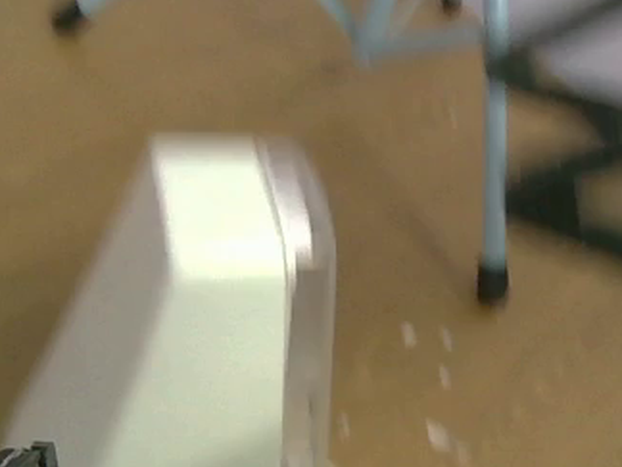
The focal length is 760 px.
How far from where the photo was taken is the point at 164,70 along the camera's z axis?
53.2 cm

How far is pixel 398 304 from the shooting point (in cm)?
42.9

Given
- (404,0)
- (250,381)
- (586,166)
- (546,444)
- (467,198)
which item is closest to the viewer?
(586,166)

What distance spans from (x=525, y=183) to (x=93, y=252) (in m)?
0.297

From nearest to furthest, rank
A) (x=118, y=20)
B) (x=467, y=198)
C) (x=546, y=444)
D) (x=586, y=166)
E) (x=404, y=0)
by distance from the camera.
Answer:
1. (x=586, y=166)
2. (x=546, y=444)
3. (x=467, y=198)
4. (x=118, y=20)
5. (x=404, y=0)

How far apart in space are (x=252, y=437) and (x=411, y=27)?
0.535 metres

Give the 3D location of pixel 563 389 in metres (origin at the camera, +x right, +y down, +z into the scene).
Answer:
(0.142, 0.087, 0.411)

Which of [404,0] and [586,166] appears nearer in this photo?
[586,166]

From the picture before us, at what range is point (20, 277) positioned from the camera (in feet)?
1.263

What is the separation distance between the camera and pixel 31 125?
0.463 metres

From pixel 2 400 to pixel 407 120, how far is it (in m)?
0.341

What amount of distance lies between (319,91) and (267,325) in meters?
0.410

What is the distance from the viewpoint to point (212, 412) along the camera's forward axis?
187mm

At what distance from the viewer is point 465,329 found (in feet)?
1.400

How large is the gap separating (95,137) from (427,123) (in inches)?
9.39

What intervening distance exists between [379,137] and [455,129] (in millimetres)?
69

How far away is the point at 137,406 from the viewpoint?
181 mm

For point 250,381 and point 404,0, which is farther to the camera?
point 404,0

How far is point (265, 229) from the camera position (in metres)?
0.166

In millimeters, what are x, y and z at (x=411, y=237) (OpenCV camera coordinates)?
(64, 2, 471)

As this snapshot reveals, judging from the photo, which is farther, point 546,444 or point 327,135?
point 327,135

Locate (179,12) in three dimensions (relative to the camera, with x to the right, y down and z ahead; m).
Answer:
(-0.100, -0.170, 0.588)

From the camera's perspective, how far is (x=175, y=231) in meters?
0.161
